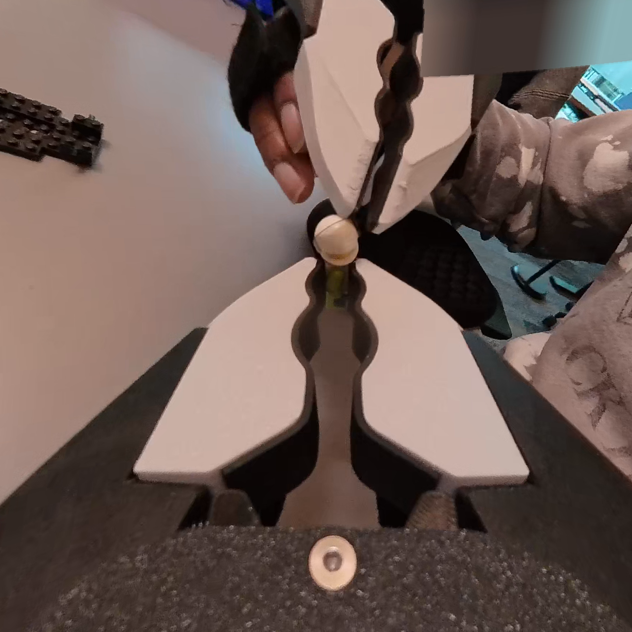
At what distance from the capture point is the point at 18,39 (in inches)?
10.80

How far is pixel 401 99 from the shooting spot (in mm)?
138

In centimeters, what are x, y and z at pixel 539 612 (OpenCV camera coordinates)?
(2.6, 3.4, 4.6)

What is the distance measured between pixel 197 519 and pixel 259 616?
2.0cm

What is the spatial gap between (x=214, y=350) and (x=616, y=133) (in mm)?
369

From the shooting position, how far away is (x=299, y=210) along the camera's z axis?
12.43 inches

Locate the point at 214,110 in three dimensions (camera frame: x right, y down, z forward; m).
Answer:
(-0.087, -0.183, 0.340)

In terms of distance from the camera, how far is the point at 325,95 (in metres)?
0.11

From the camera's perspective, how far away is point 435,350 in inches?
3.47

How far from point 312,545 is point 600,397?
264 mm

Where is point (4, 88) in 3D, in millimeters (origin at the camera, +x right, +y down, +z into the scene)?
(-189, -141, 245)

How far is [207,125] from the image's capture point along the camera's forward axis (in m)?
0.32

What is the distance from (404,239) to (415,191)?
215 mm

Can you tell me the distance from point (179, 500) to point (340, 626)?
0.096 ft

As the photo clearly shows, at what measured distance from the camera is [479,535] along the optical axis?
0.05 metres

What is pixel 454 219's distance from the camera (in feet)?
1.21

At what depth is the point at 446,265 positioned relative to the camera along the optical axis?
0.34m
